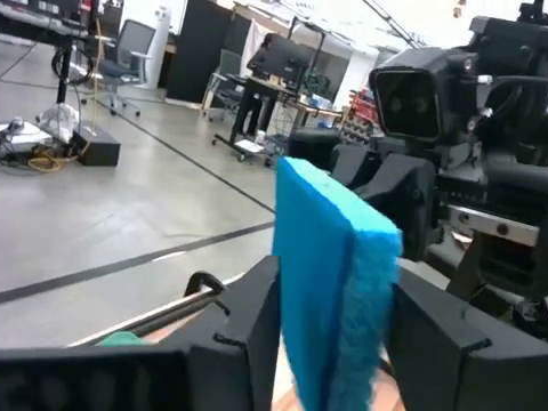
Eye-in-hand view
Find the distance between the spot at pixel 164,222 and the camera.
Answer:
Roughly 266.1 cm.
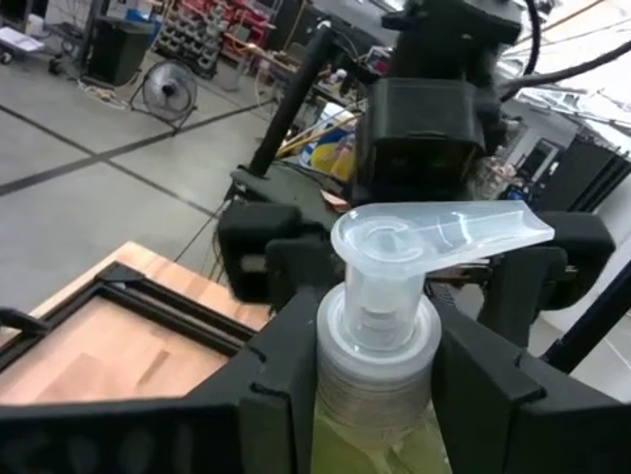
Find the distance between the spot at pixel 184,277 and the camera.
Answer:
Roughly 86.3 cm.
